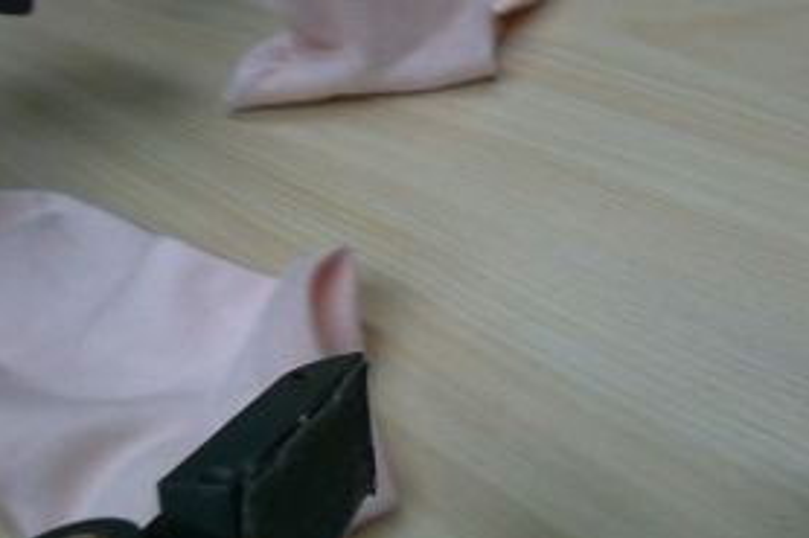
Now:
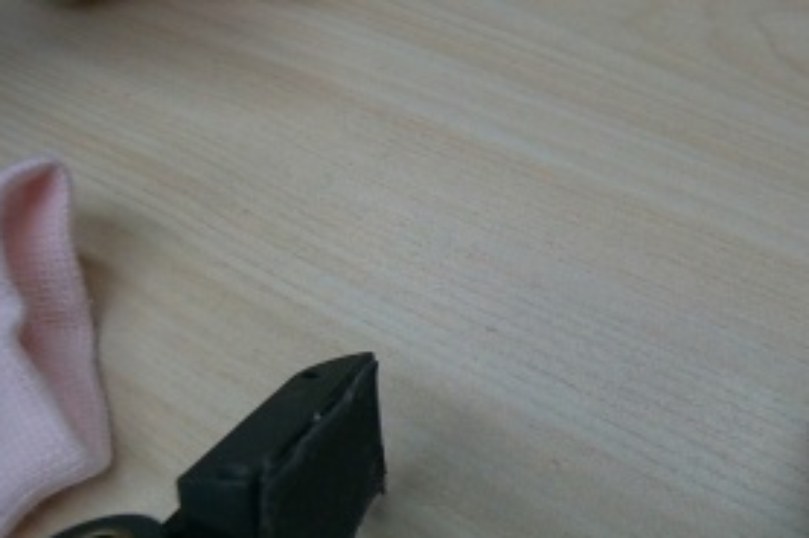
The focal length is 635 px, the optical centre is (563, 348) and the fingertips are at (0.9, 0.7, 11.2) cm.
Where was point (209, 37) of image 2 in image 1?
[437, 116]
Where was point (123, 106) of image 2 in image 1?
[369, 181]
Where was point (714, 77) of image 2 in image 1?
out of view
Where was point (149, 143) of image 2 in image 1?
[394, 215]
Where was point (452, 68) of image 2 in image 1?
[655, 132]
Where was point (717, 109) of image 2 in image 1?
out of view
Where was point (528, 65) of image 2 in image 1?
[727, 125]
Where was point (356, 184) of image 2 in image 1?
[574, 248]
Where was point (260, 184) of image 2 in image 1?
[490, 250]
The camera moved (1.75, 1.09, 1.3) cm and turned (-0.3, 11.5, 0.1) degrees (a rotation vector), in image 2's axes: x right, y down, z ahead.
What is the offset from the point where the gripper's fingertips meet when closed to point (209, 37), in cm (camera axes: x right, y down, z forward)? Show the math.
In image 1: (437, 116)
Lens distortion: small
Corrected for the turn = (437, 116) rotated by (0.3, -11.5, -0.1) degrees = (296, 98)
Parallax in x = 296 - 209 = 87 px
Pixels from centre = 296 - 563 = -267 px
Depth = (focal length · move right - pixels from centre · move ahead) / parallax = (635 · 1.75 - (-267) · 1.3) / 87 = (1111.25 - (-347.1)) / 87 = 1458.35 / 87 = 16.8 cm
Right of the camera ≈ -9.5 cm
Down from the camera ≈ -8.3 cm
From the fingertips = (right, down, depth) - fingertips = (-9.5, -8.3, 16.8) - (0.9, 0.7, 11.2) = (-10.4, -9.0, 5.6) cm
Between the fingers? no
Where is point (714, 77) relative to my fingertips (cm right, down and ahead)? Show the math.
In image 1: out of view, so can't triangulate
Depth by eye ≈ 15.1 cm
Right of the camera = (x - centre x) · depth / focal length = (714 - 563) · 15.1 / 635 = 3.6 cm
Down from the camera = (y - centre y) · depth / focal length = (77 - 348) · 15.1 / 635 = -6.4 cm
From the fingertips = (right, down, depth) - fingertips = (3.6, -6.4, 15.1) - (0.9, 0.7, 11.2) = (2.7, -7.1, 3.9) cm
Between the fingers? no
